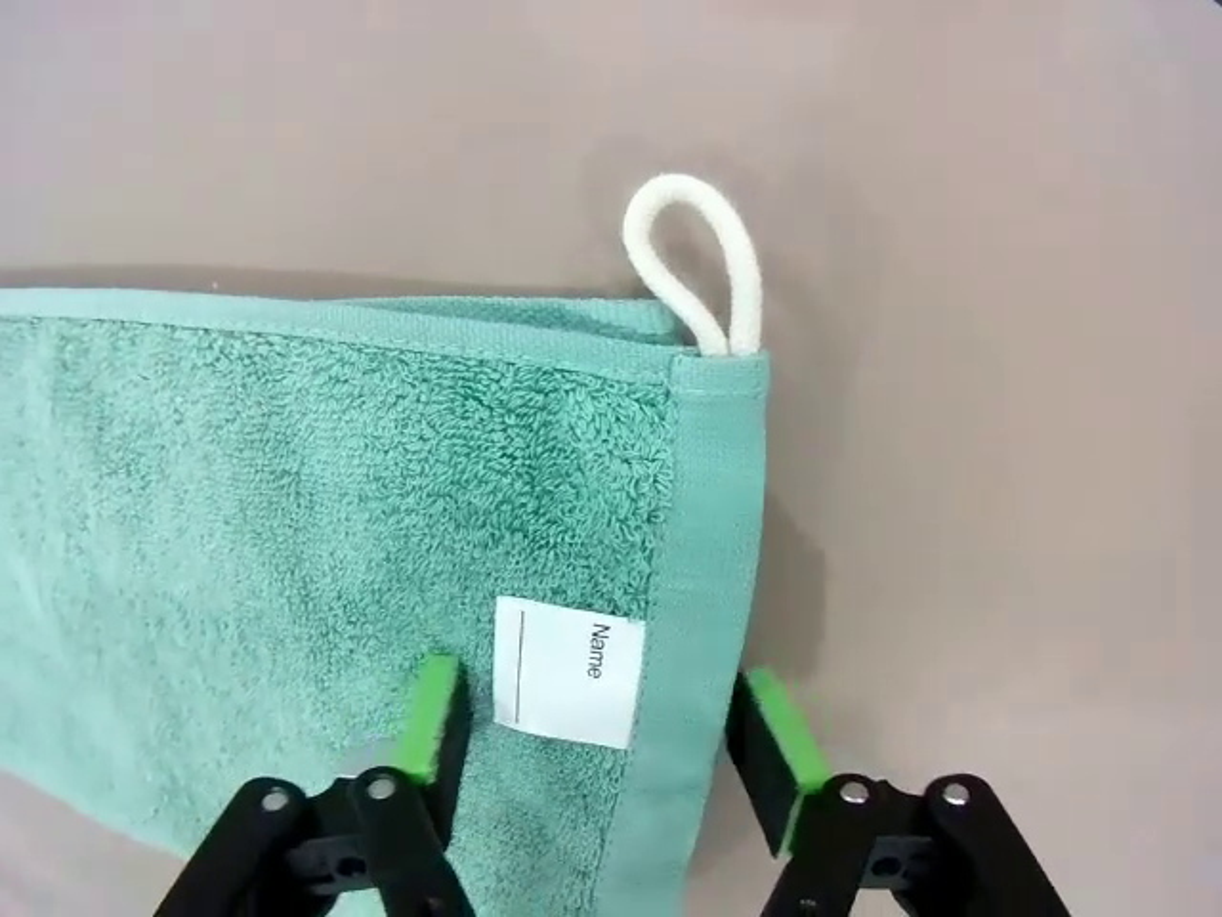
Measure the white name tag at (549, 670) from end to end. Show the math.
Physical size ≈ 2.8 cm
Endpoints: (495, 661), (638, 685)
Size in the image = √((638 − 495)² + (685 − 661)²) = 145 px
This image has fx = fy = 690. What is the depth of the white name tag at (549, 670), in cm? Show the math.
Depth = focal length × physical size / size in the image = 690 × 2.8 / 145 = 13.3 cm
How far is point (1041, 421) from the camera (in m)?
0.125
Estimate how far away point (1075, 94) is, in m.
0.106
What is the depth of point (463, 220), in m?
0.126
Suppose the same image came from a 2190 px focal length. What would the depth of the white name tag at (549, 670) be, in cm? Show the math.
Depth = focal length × physical size / size in the image = 2190 × 2.8 / 145 = 42.3 cm
